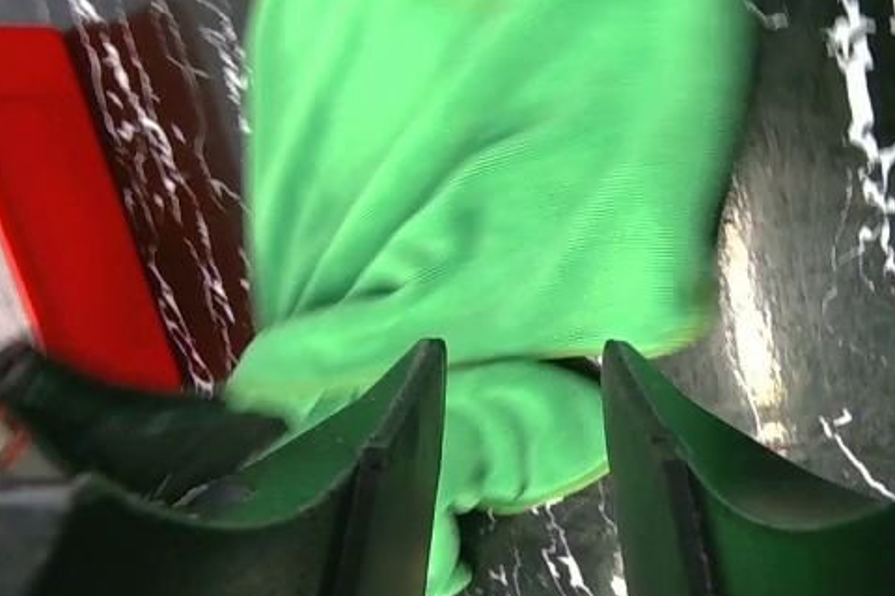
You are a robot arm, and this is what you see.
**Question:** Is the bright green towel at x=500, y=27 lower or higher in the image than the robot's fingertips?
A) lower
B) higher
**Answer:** B) higher

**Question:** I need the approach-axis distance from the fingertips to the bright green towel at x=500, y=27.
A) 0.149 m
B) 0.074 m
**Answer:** A) 0.149 m

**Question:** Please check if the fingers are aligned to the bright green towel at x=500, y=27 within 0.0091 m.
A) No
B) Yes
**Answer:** A) No

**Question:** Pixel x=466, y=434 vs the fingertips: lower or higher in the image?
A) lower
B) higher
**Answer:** A) lower

